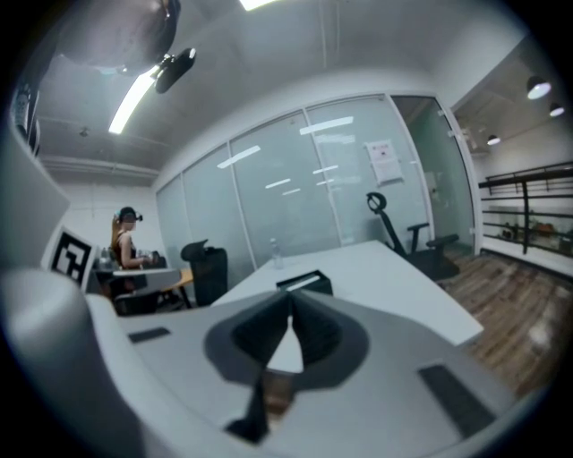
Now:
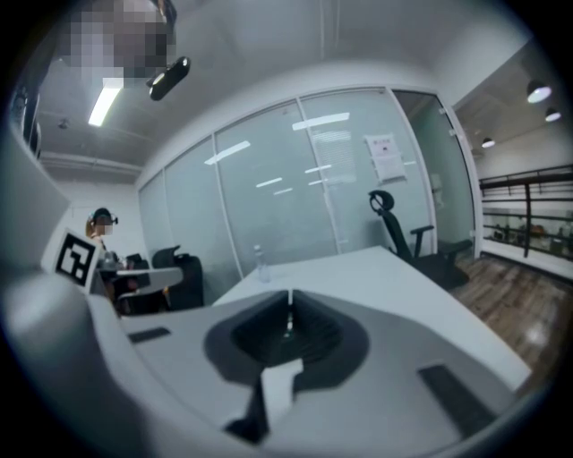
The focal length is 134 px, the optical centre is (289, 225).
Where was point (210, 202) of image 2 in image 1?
[227, 202]
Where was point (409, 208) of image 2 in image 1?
[406, 207]
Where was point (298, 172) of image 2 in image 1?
[306, 173]
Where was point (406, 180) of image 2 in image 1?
[404, 181]
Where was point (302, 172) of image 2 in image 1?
[310, 173]
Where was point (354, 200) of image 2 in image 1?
[356, 200]
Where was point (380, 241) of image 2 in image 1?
[379, 236]
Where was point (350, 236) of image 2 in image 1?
[353, 232]
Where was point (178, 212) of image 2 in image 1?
[196, 211]
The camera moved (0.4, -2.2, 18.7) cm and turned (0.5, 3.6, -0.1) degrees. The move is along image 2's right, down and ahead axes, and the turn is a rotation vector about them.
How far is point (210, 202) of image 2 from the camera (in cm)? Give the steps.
In image 1: (227, 202)
Lens distortion: too large to triangulate
Depth by eye: about 145.5 cm
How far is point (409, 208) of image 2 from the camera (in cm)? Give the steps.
In image 1: (406, 207)
Lens distortion: too large to triangulate
Depth by eye: about 105.1 cm
